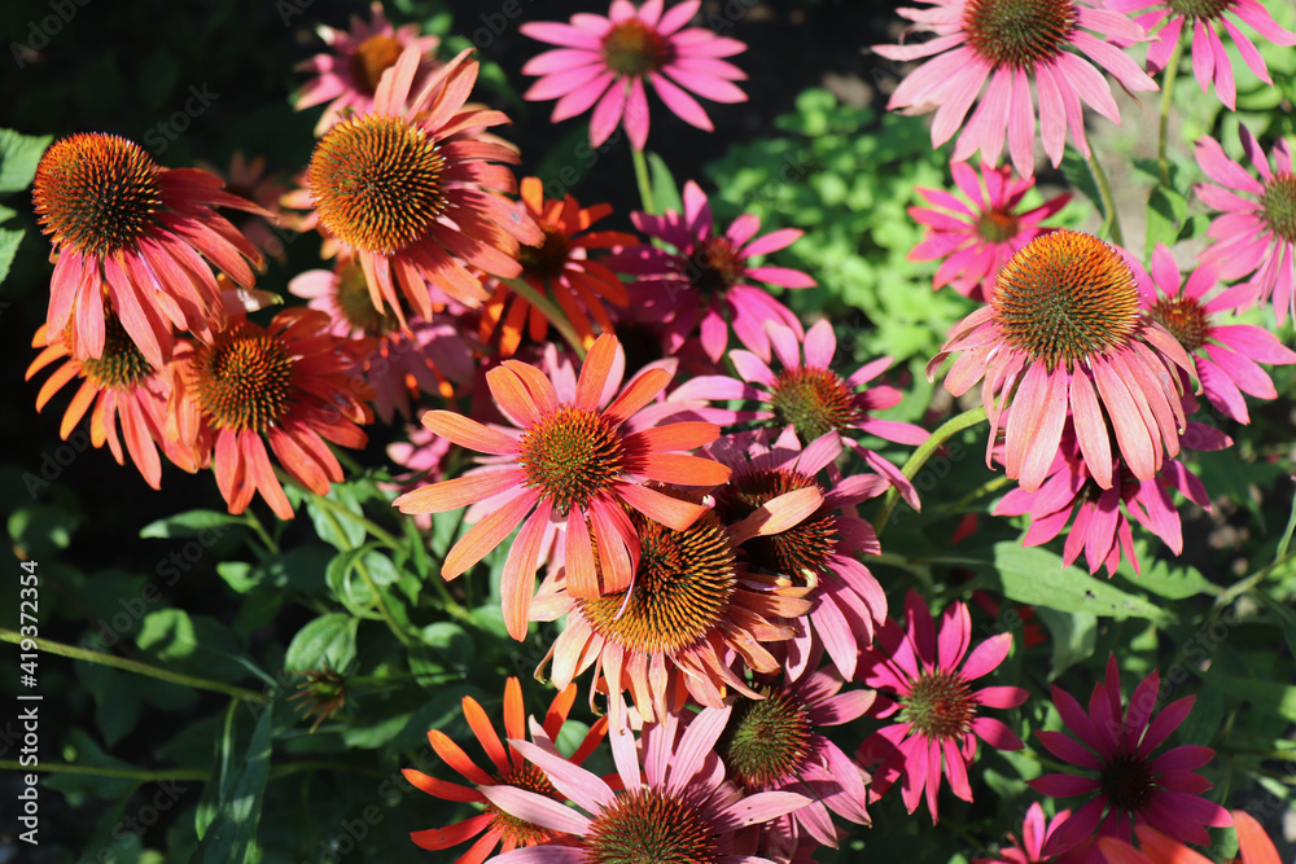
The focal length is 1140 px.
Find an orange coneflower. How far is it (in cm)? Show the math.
Position in the image: (420, 189)
Endpoints: (394, 65), (430, 319)
Size in the image = sqrt((430 - 394)^2 + (319 - 65)^2) = 257 px
Physical size ≈ 6.8 cm
Depth = focal length * physical size / size in the image = 1140 * 6.8 / 257 = 30.2 cm
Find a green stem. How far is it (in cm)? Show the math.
Position in the image: (1167, 110)
Endpoints: (1161, 184), (1180, 34)
Size in the image = sqrt((1180 - 1161)^2 + (184 - 34)^2) = 151 px
Physical size ≈ 4.6 cm
Depth = focal length * physical size / size in the image = 1140 * 4.6 / 151 = 34.7 cm
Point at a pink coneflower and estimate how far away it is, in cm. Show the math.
Position in the image: (569, 474)
Endpoints: (403, 511), (712, 425)
Size in the image = sqrt((712 - 403)^2 + (511 - 425)^2) = 321 px
Physical size ≈ 7.5 cm
Depth = focal length * physical size / size in the image = 1140 * 7.5 / 321 = 26.6 cm
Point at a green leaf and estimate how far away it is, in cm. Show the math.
Position in the image: (1064, 586)
Endpoints: (994, 562), (1172, 618)
Size in the image = sqrt((1172 - 994)^2 + (618 - 562)^2) = 187 px
Physical size ≈ 5.4 cm
Depth = focal length * physical size / size in the image = 1140 * 5.4 / 187 = 32.9 cm
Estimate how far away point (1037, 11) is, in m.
0.316
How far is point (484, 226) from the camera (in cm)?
30.4
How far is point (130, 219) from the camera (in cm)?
28.9
